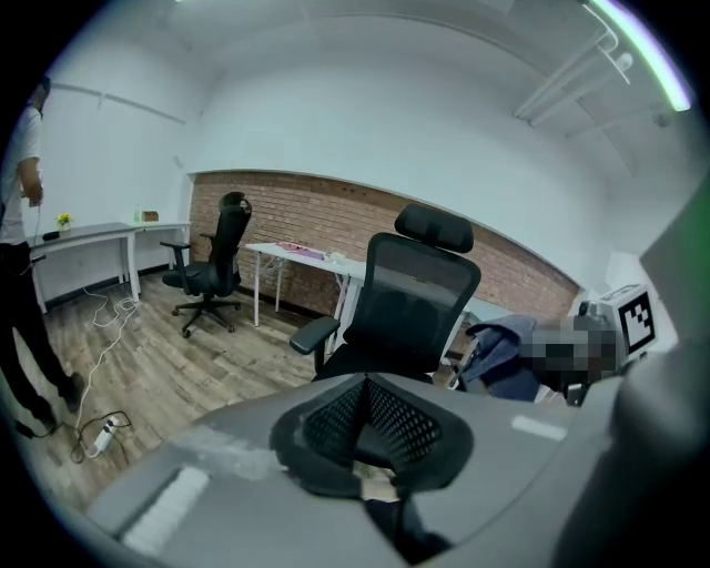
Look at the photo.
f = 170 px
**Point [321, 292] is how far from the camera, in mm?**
1698

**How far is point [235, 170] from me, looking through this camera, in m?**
1.321

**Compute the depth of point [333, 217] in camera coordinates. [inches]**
58.1

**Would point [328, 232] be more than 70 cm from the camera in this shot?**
Yes.

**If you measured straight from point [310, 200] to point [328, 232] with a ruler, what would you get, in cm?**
37.4

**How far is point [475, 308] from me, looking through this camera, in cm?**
105.4

